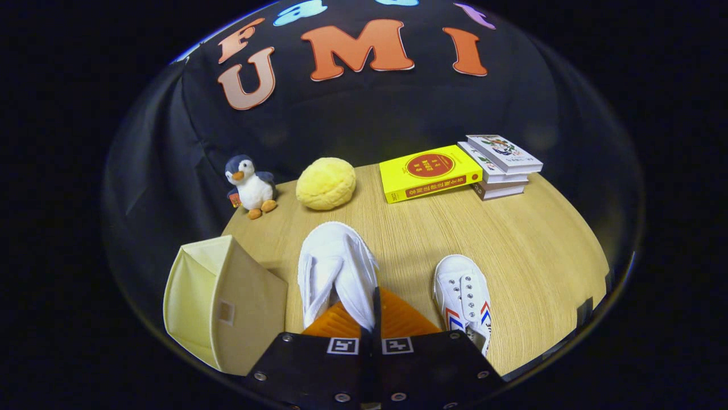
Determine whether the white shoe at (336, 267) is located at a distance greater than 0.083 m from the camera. yes
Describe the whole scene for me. This is a wide fisheye view of a light wooden tabletop with a black cloth behind it, decorated with colorful letters. A penguin toy, a yellow plush and some books sit toward the back, while an open cream box and white shoes are nearer the camera. A black gripper with orange fingers and small square markers comes in from the bottom.
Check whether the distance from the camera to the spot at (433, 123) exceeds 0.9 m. no
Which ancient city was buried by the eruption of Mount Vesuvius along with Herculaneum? Pompeii was buried in that eruption in 79 AD.
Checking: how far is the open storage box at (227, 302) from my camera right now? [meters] Maybe 0.156 m.
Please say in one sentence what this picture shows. A gripper with orange fingers reaches over a wooden table holding white shoes, books, soft toys and an open box, in front of a black backdrop with colorful letters.
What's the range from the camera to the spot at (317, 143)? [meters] Its depth is about 0.656 m.
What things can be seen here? A penguin toy, a round yellow plush, a yellow book, a stack of other books, white shoes, an open cream box, colorful letters and a gripper.
